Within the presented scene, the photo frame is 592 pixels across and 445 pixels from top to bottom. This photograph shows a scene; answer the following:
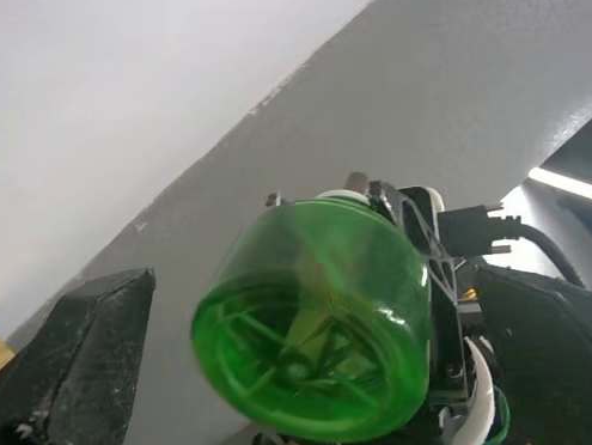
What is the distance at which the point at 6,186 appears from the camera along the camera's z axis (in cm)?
35.8

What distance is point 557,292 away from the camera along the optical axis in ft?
0.264

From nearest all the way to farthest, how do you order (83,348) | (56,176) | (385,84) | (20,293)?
(83,348) < (56,176) < (20,293) < (385,84)

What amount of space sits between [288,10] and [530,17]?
0.468 meters

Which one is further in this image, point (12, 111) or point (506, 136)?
point (506, 136)

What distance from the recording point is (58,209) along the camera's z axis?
0.469 meters

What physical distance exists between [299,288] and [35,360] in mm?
45

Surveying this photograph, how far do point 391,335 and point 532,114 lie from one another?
0.863 meters

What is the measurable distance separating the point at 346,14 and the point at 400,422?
31.74 inches

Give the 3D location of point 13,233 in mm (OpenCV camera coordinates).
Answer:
(-264, 10, 429)

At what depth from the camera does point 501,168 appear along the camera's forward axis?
82.6 centimetres

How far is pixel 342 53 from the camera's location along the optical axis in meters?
0.772

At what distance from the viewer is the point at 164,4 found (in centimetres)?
35.1

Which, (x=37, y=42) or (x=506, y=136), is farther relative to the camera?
(x=506, y=136)

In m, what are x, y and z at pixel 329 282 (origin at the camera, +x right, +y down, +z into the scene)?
(0.006, 0.011, 0.088)

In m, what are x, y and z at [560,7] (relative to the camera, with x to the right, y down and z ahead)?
(0.441, -0.358, 0.818)

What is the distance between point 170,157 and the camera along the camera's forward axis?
0.646 meters

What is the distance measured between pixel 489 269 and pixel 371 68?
0.732m

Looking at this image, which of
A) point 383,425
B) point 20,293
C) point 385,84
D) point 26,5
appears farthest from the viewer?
point 385,84

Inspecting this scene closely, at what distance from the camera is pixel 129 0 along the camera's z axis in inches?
12.39

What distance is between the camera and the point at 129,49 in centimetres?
35.9

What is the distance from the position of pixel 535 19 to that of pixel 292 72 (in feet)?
1.376
